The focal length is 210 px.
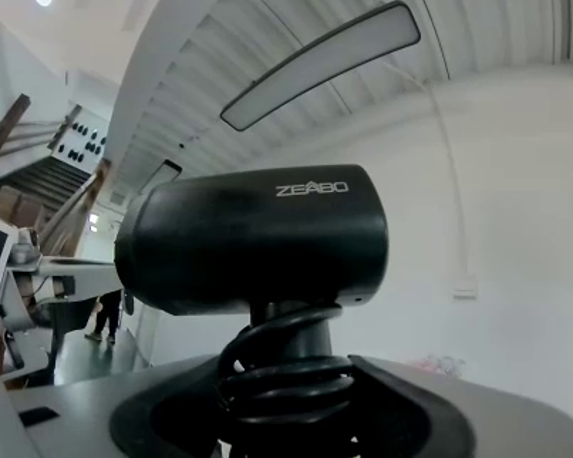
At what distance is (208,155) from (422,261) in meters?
2.09

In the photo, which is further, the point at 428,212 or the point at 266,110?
the point at 266,110

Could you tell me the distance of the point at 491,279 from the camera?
570 mm

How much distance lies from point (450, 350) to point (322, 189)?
901mm

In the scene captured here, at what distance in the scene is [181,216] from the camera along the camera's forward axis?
0.319 ft

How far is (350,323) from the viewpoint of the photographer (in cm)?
95.4

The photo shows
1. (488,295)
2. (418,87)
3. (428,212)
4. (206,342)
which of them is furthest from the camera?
(206,342)

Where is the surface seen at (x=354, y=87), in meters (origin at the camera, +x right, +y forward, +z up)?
(0.419, 1.227, 0.910)

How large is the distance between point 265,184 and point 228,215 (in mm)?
23

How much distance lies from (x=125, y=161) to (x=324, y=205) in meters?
2.90

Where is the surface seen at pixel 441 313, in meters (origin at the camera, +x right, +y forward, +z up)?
(0.596, 0.669, -0.312)

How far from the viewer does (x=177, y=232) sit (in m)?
0.09

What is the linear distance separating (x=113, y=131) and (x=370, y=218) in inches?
96.05

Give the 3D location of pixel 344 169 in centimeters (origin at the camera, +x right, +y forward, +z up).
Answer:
(2.9, 10.7, 3.0)

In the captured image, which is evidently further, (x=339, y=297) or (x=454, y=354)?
(x=454, y=354)

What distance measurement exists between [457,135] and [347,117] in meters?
0.75

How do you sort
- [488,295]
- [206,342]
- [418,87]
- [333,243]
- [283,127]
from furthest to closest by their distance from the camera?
1. [206,342]
2. [283,127]
3. [418,87]
4. [488,295]
5. [333,243]

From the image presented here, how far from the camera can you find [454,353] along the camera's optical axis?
1.907ft

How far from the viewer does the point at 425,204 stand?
33.22 inches

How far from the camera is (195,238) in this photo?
0.09 m

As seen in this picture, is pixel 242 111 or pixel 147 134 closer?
pixel 242 111

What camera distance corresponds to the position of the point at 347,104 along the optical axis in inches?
53.43

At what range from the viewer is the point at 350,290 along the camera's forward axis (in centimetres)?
9.6
